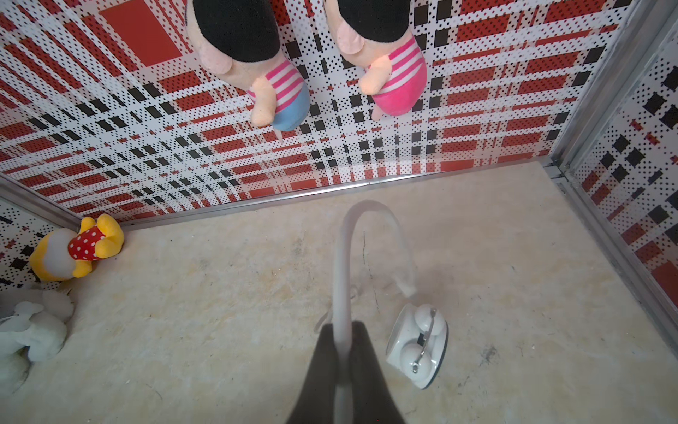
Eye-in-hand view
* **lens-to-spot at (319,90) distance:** 0.426 m
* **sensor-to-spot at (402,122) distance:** 0.475 m
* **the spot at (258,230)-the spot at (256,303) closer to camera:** The spot at (256,303)
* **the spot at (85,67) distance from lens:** 0.378 m
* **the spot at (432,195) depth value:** 0.491 m
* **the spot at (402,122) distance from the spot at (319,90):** 0.171 m
